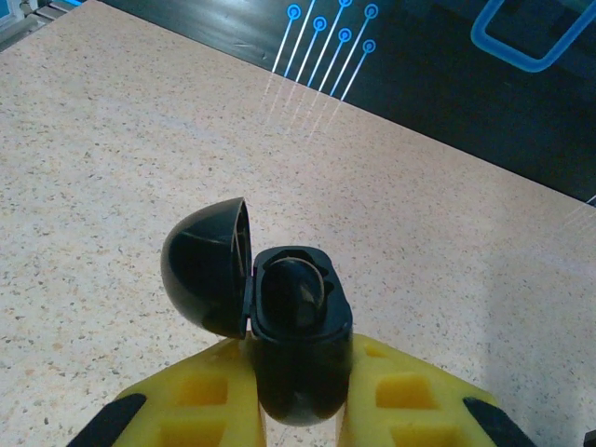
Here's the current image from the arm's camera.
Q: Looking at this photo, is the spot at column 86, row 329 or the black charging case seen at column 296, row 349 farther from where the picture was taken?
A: The spot at column 86, row 329.
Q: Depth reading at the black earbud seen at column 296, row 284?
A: 66 mm.
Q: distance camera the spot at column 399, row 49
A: 495 mm.
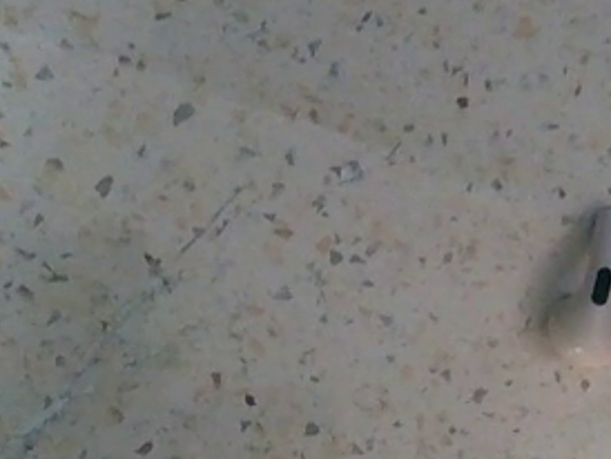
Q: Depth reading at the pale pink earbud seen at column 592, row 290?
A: 164 mm.
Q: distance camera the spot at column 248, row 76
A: 161 mm.
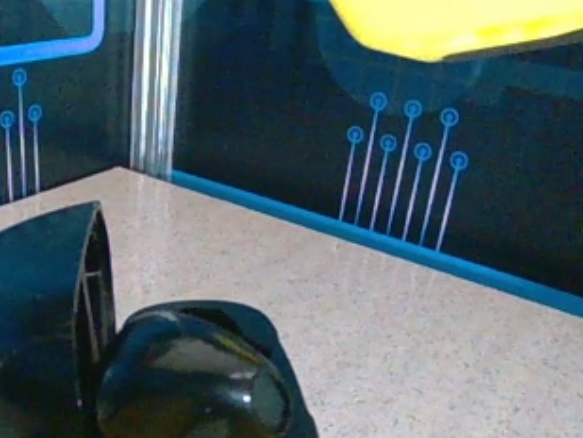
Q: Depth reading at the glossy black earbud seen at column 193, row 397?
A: 61 mm.
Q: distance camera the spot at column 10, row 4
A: 675 mm.
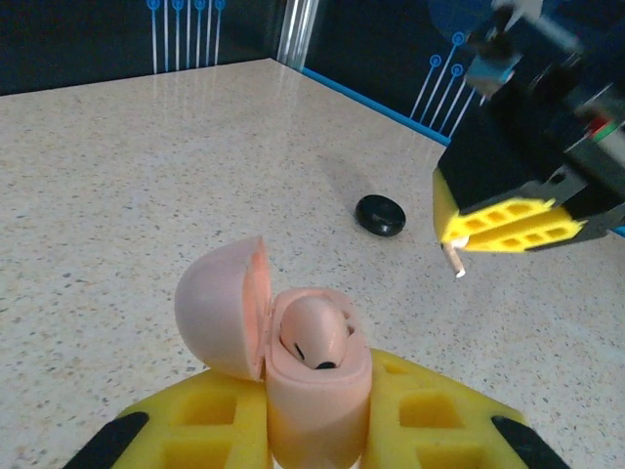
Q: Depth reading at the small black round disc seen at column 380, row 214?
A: 351 mm.
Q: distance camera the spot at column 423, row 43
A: 582 mm.
